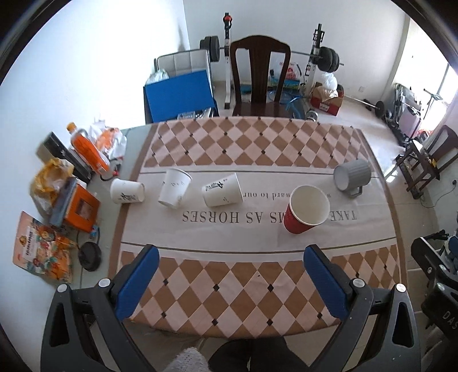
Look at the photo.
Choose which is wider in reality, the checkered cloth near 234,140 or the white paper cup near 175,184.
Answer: The checkered cloth.
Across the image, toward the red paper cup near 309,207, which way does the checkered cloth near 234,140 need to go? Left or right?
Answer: Right.
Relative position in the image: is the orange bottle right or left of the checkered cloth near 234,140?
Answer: Left.
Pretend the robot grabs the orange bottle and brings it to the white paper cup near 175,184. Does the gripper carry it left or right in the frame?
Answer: Right.
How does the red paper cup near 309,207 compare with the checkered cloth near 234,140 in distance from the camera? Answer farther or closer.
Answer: Closer.
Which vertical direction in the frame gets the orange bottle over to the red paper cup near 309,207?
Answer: Down.
